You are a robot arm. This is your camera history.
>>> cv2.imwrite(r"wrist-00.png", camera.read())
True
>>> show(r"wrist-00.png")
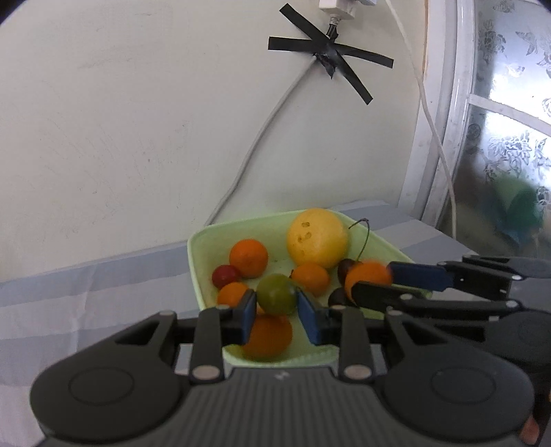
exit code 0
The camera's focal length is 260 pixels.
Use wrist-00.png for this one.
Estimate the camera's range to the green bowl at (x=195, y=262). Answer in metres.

0.202 metres

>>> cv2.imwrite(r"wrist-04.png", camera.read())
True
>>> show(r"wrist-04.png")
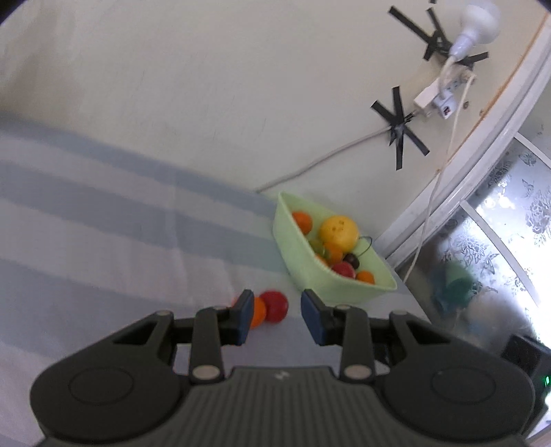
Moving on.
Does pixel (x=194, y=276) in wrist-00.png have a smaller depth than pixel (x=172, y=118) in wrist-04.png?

yep

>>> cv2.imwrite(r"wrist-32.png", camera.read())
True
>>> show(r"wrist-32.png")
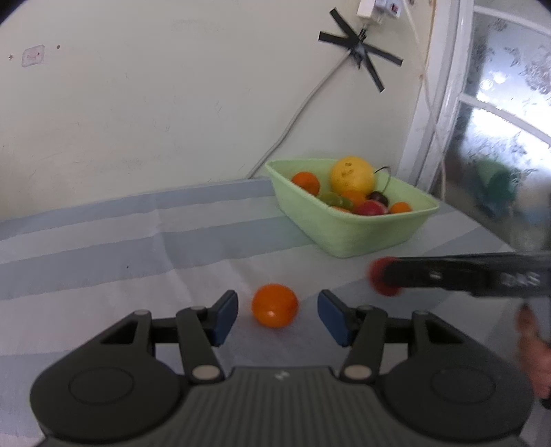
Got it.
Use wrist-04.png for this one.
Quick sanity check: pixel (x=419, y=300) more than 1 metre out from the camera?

nope

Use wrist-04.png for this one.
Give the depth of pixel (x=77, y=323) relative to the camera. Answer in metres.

0.120 metres

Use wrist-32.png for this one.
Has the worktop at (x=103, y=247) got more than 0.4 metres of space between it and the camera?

nope

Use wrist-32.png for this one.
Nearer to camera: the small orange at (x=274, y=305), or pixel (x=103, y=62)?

the small orange at (x=274, y=305)

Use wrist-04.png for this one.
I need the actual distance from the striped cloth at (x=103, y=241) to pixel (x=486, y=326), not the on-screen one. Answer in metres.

0.754 metres

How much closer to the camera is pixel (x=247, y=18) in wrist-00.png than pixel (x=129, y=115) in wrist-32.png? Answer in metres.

0.040 metres

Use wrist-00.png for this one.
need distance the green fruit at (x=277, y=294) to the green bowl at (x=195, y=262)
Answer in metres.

0.092 metres

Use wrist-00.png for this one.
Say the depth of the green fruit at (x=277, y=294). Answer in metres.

0.141 metres

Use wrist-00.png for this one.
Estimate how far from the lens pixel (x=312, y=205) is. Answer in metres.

0.410 metres

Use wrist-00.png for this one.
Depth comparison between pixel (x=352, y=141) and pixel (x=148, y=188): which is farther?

pixel (x=352, y=141)

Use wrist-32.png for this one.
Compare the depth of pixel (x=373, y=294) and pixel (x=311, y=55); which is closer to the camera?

pixel (x=373, y=294)

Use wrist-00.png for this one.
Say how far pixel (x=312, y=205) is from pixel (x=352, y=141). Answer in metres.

0.126 metres

